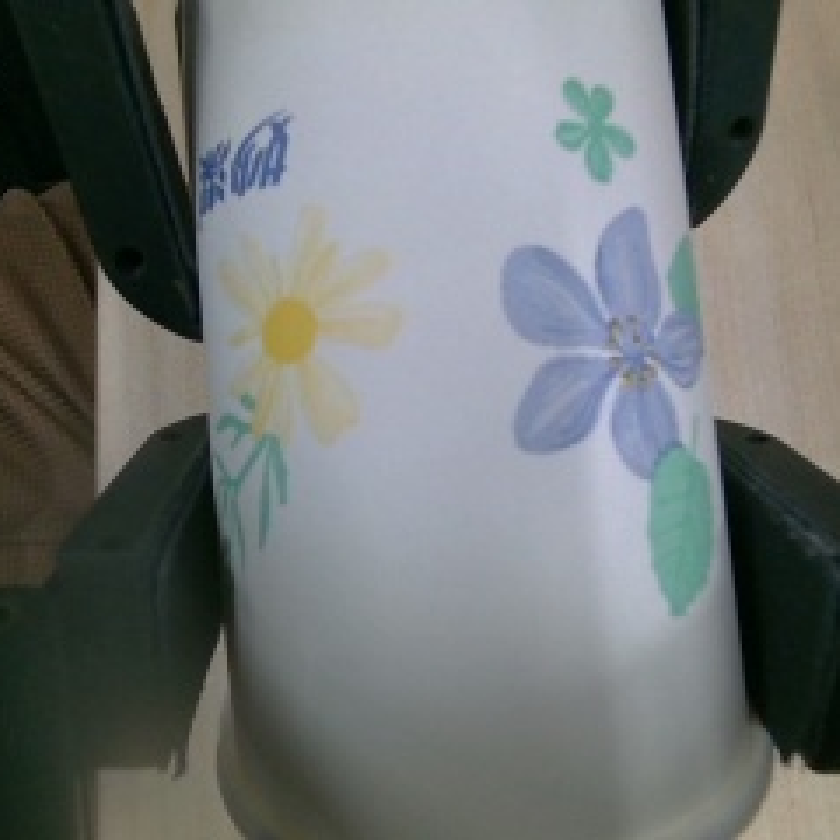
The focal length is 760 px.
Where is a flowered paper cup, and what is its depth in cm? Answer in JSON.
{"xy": [488, 673], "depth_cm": 5.5}
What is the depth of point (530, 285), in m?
0.06
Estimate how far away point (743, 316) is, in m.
0.16
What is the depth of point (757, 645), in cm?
6.9
